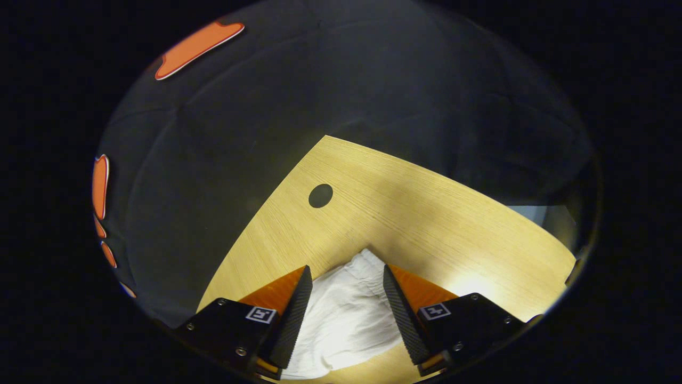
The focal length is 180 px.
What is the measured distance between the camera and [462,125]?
417mm

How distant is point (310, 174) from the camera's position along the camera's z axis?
0.371 m

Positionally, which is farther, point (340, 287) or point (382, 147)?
point (382, 147)

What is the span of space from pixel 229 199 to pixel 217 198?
3.0cm

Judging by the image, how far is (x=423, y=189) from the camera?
0.238 m

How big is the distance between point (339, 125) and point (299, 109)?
144mm

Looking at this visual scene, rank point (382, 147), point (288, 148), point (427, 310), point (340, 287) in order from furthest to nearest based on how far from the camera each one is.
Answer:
point (382, 147), point (288, 148), point (340, 287), point (427, 310)

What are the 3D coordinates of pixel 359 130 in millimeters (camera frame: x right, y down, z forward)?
(49, -212, 453)

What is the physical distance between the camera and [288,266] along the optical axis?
0.267m

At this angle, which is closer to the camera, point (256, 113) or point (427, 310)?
point (427, 310)

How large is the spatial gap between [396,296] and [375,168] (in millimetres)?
247

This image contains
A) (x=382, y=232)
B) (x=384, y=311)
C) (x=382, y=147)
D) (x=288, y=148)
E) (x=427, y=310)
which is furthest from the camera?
(x=382, y=147)

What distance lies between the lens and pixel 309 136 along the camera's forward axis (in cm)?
39.0

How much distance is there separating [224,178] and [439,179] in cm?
39.2

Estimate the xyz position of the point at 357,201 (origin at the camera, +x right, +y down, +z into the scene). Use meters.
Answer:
(0.025, 0.009, 0.280)

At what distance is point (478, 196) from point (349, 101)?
1.276ft

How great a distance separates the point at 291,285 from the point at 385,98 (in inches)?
19.83

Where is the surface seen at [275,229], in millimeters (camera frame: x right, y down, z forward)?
(-139, 77, 330)

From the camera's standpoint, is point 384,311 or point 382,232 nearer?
point 384,311

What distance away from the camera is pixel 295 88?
272 millimetres

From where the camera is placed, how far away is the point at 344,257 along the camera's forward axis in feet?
0.773

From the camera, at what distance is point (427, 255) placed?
0.187 metres

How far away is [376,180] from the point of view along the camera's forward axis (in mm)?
285
